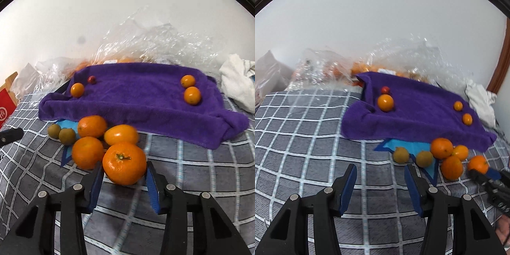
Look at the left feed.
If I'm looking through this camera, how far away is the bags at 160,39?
Close to 0.316 meters.
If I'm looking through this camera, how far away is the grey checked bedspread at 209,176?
Close to 0.107 meters.
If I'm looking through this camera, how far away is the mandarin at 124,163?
Close to 0.098 meters.
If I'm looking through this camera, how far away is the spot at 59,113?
Close to 0.208 meters.
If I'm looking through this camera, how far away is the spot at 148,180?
Close to 0.096 meters.
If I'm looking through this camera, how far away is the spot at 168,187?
Close to 0.074 meters.
